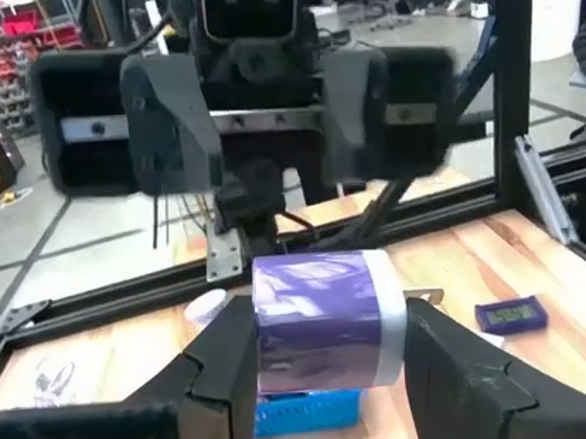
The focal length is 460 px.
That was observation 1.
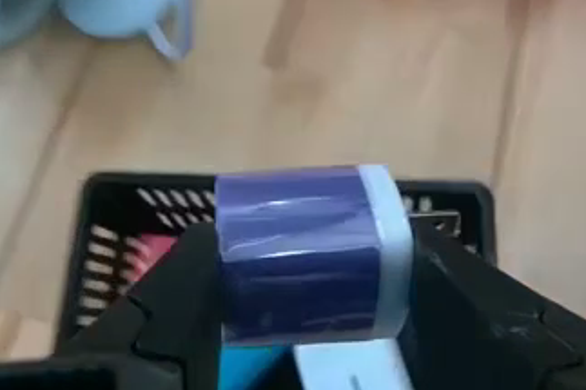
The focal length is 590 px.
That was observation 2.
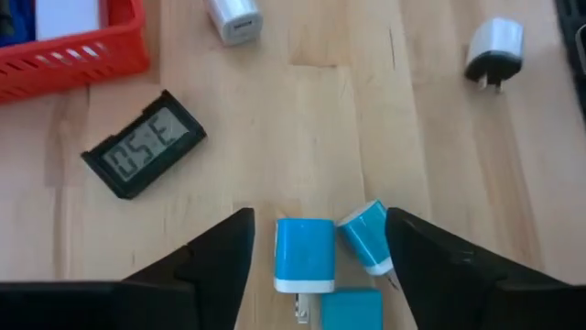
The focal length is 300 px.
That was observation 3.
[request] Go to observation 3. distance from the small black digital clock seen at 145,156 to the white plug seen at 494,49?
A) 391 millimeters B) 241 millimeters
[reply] B
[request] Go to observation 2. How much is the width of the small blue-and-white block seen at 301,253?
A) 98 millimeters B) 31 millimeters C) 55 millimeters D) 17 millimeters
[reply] B
